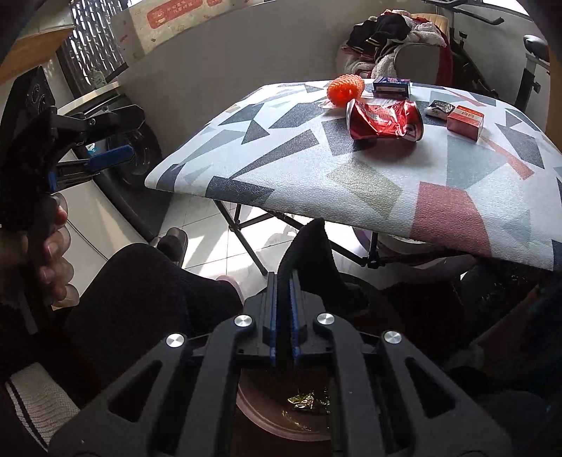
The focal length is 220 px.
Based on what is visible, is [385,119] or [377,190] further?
[385,119]

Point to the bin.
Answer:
(281, 429)

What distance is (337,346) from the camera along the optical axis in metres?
0.063

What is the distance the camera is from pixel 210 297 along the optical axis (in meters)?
0.413

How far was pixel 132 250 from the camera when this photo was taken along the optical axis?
277mm

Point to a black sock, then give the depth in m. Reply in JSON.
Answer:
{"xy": [313, 260], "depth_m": 0.135}

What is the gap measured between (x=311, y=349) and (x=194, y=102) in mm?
1501

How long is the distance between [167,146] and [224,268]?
1.086m

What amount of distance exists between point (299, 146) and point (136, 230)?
1110 mm

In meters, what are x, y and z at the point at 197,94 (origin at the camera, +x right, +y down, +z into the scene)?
(-0.540, -0.840, 1.128)

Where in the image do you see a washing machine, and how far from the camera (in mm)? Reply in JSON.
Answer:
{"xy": [137, 158], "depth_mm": 1057}

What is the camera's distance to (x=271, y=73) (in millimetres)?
1093

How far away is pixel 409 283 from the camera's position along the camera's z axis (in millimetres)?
566

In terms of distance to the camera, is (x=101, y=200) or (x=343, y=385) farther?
(x=101, y=200)

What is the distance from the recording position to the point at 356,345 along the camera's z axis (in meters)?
0.062

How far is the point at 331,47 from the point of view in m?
0.962

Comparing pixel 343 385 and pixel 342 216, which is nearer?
pixel 343 385

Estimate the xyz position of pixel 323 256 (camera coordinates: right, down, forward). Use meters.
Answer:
(0.027, 0.021, 0.138)

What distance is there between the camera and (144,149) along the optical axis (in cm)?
107.9

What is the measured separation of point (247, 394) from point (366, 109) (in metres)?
0.436
